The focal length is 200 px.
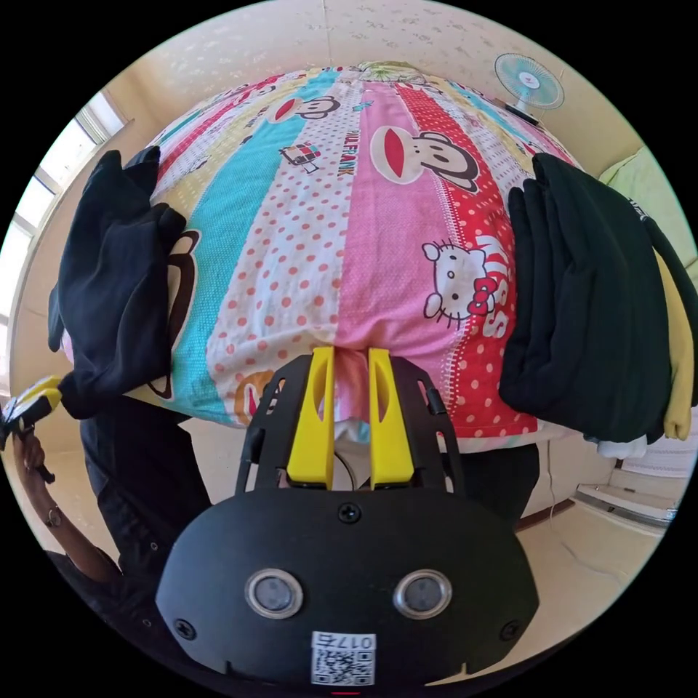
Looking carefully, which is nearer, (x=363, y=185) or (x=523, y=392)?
(x=523, y=392)

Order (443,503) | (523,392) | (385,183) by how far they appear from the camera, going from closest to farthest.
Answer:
(443,503) → (523,392) → (385,183)

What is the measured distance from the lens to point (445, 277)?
0.204 metres

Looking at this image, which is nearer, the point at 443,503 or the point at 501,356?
the point at 443,503

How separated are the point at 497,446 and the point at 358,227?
1.105 feet

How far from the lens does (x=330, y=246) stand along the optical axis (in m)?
0.217

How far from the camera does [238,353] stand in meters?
0.200

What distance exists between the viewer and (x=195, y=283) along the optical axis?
0.696 ft

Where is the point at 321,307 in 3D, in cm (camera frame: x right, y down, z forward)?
(-2.8, -4.9, 20.3)

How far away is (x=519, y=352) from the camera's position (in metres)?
0.186

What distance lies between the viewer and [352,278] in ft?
0.682

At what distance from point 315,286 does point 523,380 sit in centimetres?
25.0

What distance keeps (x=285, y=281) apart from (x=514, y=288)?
0.937 ft

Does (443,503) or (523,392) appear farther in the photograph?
(523,392)

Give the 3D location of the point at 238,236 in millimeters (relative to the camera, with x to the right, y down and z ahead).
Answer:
(-150, -162, 227)

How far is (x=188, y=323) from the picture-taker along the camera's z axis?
0.671ft

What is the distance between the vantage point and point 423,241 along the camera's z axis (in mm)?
215

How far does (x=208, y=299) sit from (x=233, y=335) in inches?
2.51

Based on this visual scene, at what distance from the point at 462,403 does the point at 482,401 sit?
2.6 centimetres

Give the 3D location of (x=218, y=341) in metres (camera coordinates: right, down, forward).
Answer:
(-0.146, -0.017, 0.201)

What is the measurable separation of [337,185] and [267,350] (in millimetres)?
269

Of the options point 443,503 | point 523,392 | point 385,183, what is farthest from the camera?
point 385,183

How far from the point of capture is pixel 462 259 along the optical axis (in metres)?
0.207
